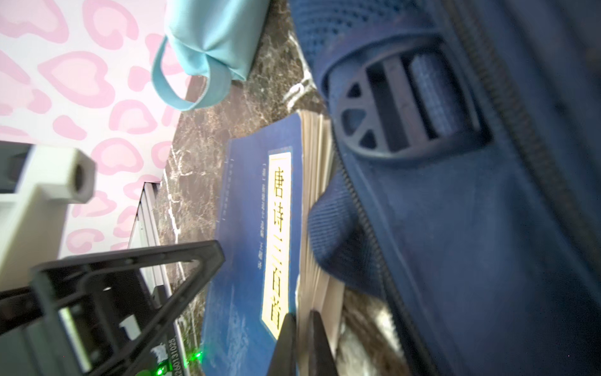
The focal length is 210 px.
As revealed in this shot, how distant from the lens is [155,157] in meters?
0.411

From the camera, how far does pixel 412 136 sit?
6.0 centimetres

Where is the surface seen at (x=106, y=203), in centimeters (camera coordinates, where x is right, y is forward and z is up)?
(-37.4, 40.8, -2.8)

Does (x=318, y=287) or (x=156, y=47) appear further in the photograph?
(x=156, y=47)

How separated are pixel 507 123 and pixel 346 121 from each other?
40 mm

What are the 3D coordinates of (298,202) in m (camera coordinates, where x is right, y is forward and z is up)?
(-0.001, 0.099, -0.006)

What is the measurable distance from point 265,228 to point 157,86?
5.73 inches

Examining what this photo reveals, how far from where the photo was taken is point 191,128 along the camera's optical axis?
11.08 inches

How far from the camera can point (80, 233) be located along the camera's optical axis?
1.355 feet

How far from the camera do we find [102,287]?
0.107m

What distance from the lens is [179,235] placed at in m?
0.272

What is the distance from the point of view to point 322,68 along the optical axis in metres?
0.079

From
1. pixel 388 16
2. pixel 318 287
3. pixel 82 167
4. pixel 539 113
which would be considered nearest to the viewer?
pixel 539 113

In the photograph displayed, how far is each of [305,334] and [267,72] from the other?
0.564ft

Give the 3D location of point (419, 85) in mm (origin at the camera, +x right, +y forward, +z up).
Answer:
(33, 60, 27)

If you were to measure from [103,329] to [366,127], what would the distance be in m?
0.145

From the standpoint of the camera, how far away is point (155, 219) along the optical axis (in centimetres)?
35.4

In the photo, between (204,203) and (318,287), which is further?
(204,203)

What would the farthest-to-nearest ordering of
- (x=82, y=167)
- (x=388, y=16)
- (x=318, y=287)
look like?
(x=82, y=167) → (x=318, y=287) → (x=388, y=16)

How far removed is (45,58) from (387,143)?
0.443 meters

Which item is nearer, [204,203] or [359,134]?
[359,134]

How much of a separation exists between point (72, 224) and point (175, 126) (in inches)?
10.18

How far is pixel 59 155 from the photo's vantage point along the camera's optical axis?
5.19 inches
